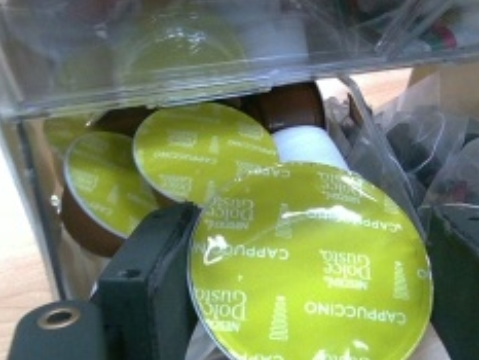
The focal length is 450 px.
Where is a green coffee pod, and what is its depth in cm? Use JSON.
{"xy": [309, 278], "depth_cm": 9.0}
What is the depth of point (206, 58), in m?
0.148
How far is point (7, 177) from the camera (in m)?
0.301
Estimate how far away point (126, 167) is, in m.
0.178
